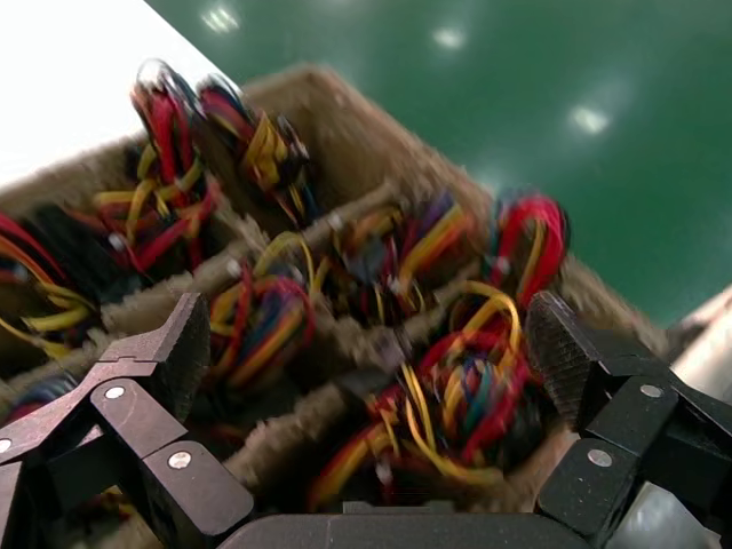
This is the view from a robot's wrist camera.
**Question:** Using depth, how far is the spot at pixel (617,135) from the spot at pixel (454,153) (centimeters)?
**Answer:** 62.8 cm

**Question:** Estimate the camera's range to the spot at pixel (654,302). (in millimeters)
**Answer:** 1402 mm

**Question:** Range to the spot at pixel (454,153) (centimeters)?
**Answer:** 162.3 cm

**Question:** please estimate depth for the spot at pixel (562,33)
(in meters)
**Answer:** 2.158 m

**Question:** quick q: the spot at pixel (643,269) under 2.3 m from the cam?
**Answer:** Yes

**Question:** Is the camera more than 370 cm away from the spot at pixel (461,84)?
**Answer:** No

